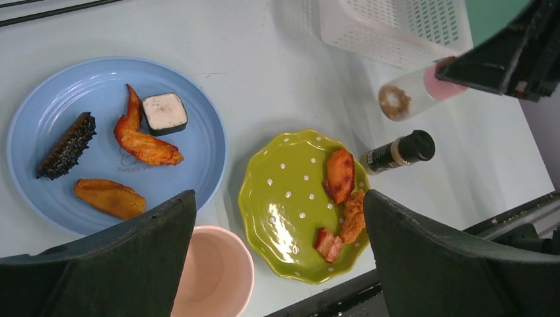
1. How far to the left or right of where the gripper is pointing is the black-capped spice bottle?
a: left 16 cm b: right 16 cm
b
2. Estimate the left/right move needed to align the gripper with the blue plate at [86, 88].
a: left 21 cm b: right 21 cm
a
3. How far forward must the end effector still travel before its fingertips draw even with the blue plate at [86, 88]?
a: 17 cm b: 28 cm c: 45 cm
a
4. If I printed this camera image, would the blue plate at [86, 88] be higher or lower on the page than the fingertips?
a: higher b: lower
a
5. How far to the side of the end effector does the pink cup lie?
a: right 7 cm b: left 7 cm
b
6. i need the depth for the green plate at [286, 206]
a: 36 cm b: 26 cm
a
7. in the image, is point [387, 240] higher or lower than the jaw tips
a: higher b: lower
b
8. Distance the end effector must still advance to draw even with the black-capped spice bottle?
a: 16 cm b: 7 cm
a
